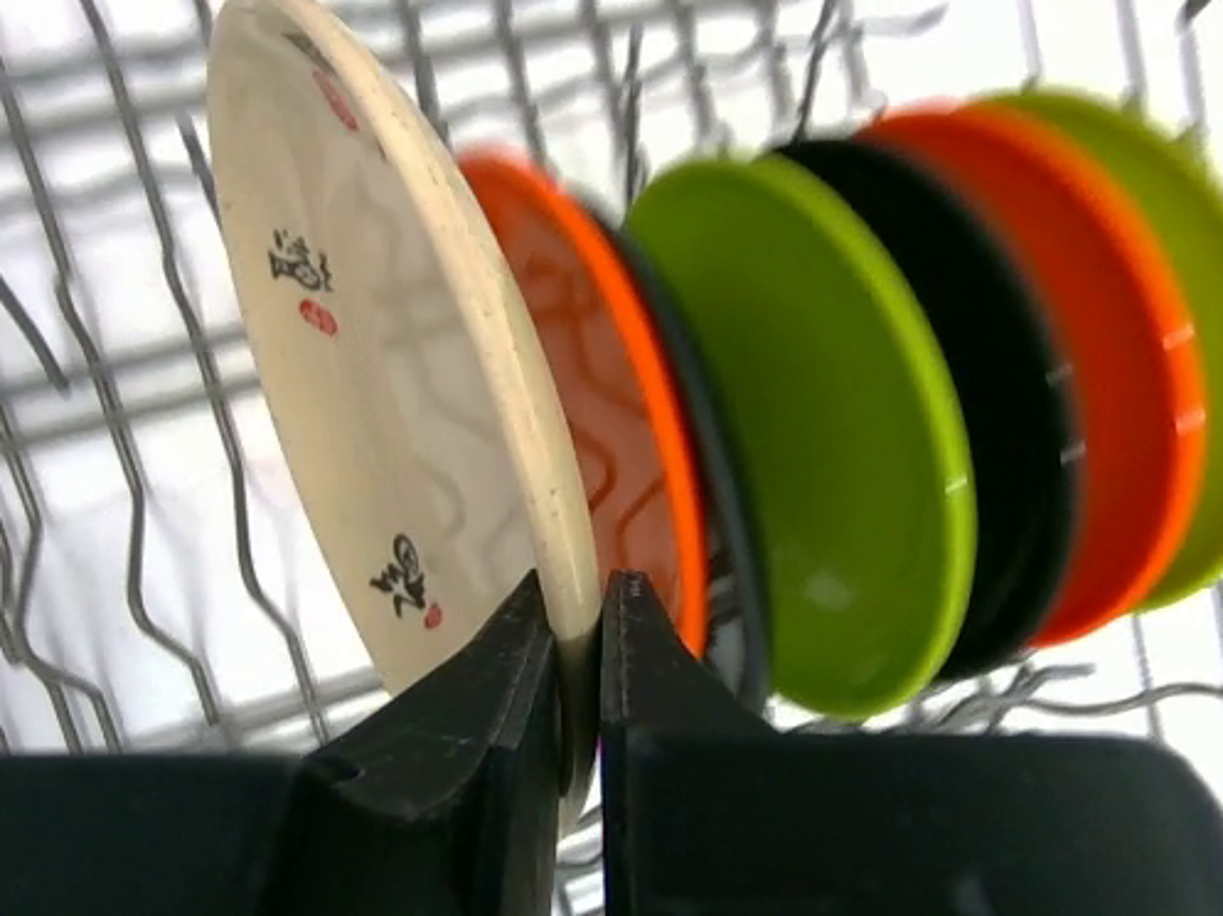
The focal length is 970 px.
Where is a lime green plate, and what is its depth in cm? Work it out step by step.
Pixel: (808, 323)
Edges: (744, 162), (914, 692)
Span in pixels = sqrt((914 - 744)^2 + (692 - 162)^2) = 557 px
Real span: about 12.4 cm
Distance from the camera = focal length * real span / span in pixels = 970 * 12.4 / 557 = 21.6 cm
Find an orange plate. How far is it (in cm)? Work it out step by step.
Pixel: (1093, 259)
Edges: (984, 107), (1148, 589)
Span in pixels = sqrt((1148 - 984)^2 + (589 - 107)^2) = 509 px
Real span: about 11.9 cm
Distance from the camera = focal length * real span / span in pixels = 970 * 11.9 / 509 = 22.7 cm
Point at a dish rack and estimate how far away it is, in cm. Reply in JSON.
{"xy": [77, 567], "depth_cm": 28.0}
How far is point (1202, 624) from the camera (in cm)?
38.2
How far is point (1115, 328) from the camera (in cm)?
20.6
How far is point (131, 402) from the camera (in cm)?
27.8
